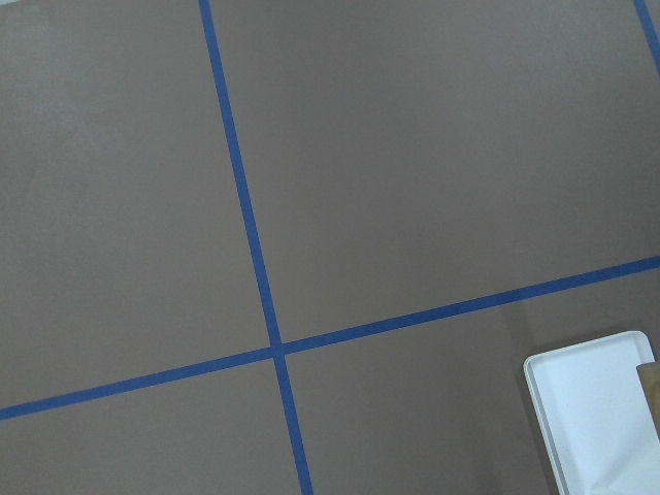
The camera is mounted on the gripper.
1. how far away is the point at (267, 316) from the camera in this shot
43.4 centimeters
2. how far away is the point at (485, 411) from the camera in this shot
41.2 centimeters
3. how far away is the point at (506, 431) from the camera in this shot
40.9 centimeters
